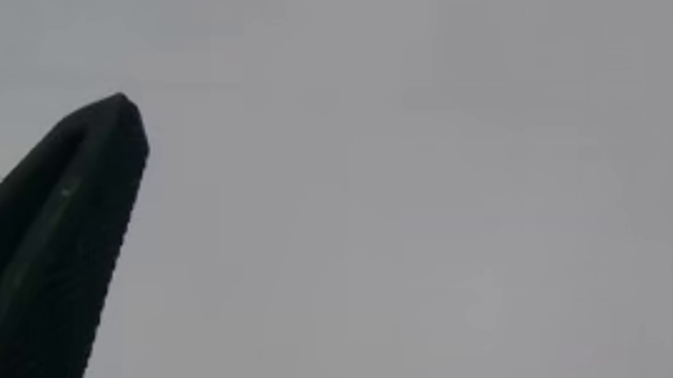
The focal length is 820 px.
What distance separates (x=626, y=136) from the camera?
1.100ft

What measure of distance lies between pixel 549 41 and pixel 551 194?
105 mm

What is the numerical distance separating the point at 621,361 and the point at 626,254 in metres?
0.05

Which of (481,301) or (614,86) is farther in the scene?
(614,86)

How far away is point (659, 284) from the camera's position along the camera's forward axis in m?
0.28

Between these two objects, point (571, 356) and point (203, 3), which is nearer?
point (571, 356)

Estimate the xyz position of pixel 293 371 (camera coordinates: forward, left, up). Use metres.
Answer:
(0.249, 0.012, -0.055)

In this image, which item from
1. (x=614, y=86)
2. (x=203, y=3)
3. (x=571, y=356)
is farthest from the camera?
(x=203, y=3)

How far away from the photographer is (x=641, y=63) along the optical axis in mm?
373

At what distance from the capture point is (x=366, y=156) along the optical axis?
318mm

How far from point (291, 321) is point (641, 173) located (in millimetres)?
156

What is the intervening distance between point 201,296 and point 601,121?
0.18m

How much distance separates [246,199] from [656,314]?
0.491 feet

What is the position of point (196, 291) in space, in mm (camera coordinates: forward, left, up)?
(269, 45, -33)

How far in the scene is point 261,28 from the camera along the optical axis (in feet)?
1.23

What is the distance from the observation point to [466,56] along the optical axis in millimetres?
369

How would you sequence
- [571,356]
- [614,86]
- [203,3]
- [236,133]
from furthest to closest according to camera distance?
[203,3]
[614,86]
[236,133]
[571,356]

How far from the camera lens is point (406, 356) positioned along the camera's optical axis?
0.26 m

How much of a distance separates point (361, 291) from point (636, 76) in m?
0.18

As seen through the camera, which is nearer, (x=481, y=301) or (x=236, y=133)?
(x=481, y=301)

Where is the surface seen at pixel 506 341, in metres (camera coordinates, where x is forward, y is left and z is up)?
(0.261, -0.055, -0.049)

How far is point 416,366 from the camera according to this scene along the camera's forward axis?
0.828ft

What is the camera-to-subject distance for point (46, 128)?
318 millimetres
